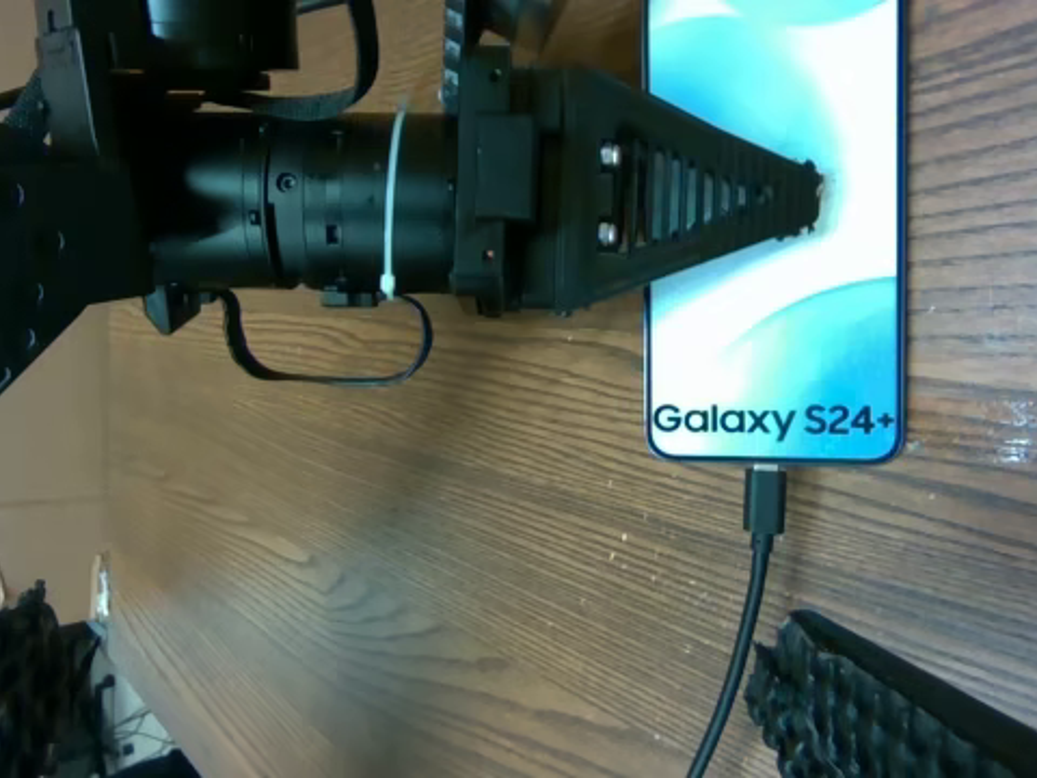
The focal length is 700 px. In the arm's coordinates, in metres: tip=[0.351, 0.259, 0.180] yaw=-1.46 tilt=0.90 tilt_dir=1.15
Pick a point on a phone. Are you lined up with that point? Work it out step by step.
Phone: at (778, 320)
Going straight down, the gripper lands at: (873, 490)
Error right in the picture ≈ -0.027 m
Error up in the picture ≈ 0.054 m
Picture right, in the arm's axes = (cos(yaw), sin(yaw)) = (cos(-1.46), sin(-1.46)) = (0.111, -0.994)
Picture up, in the arm's axes = (-sin(yaw), cos(yaw)) = (0.994, 0.111)
Move = error right × picture right + error up × picture up = -0.027 × (0.111, -0.994) + 0.054 × (0.994, 0.111) = (0.051, 0.033) m
Target = tip + move = (0.351, 0.259) + (0.051, 0.033) = (0.402, 0.292) m
Distance to move = √(0.051² + 0.033²) = 0.061 m
Lined up (within 0.02 m)? 0.061 ≥ 0.02, so no
